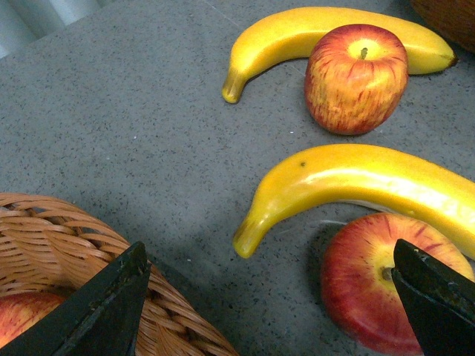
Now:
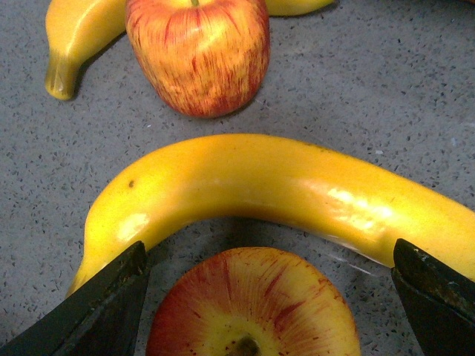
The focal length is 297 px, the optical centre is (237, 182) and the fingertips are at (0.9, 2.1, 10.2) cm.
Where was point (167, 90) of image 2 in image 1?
[329, 108]
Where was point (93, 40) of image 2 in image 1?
[259, 66]
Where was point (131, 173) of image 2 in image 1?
[301, 157]
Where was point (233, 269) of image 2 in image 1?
[391, 220]
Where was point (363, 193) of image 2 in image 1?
[469, 200]
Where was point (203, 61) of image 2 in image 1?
[367, 95]
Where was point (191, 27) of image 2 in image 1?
[367, 72]
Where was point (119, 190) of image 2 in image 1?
[293, 167]
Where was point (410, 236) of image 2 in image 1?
out of view
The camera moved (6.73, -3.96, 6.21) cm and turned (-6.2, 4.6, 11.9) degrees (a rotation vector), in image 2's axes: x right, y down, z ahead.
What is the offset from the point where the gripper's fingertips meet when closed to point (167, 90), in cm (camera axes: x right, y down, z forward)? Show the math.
Same point in image 1: (329, 108)
Lens distortion: small
Corrected for the turn = (329, 108) rotated by (6.2, -4.6, -11.9) degrees = (286, 59)
Shift in x = 286 - 167 = 119 px
Pixels from centre = 286 - 237 = 49 px
Depth = (focal length * move right - pixels from centre * move ahead) / shift = (297 * 6.73 - 49 * 6.21) / 119 = (1998.81 - 304.29) / 119 = 1694.52 / 119 = 14.2 cm
Right of the camera = (x - centre x) * depth / focal length = (167 - 237) * 14.2 / 297 = -3.3 cm
Down from the camera = (y - centre y) * depth / focal length = (90 - 182) * 14.2 / 297 = -4.4 cm
Offset = (right, down, depth) - fingertips = (-3.3, -4.4, 14.2) - (0.9, 2.1, 10.2) = (-4.2, -6.5, 4.0) cm
Between the fingers? no
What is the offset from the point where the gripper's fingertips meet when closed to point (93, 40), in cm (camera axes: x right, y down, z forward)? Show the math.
Same point in image 1: (259, 66)
Lens distortion: small
Corrected for the turn = (259, 66) rotated by (6.2, -4.6, -11.9) degrees = (207, 28)
Shift in x = 207 - 93 = 114 px
Pixels from centre = 207 - 237 = -30 px
Depth = (focal length * move right - pixels from centre * move ahead) / shift = (297 * 6.73 - (-30) * 6.21) / 114 = (1998.81 - (-186.3)) / 114 = 2185.11 / 114 = 19.2 cm
Right of the camera ~ -9.4 cm
Down from the camera ~ -9.3 cm
Offset = (right, down, depth) - fingertips = (-9.4, -9.3, 19.2) - (0.9, 2.1, 10.2) = (-10.3, -11.4, 9.0) cm
Between the fingers? no
